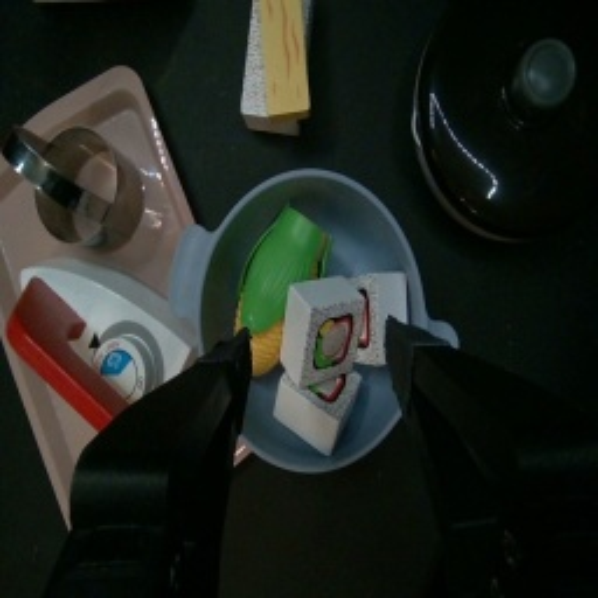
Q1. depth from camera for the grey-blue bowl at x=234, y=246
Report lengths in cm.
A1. 24

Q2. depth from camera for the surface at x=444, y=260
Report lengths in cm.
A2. 27

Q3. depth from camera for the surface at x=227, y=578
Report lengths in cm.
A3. 29

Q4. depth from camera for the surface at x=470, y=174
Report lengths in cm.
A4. 23

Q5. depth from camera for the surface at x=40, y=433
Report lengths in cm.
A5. 30

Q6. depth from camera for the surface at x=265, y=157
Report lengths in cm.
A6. 29

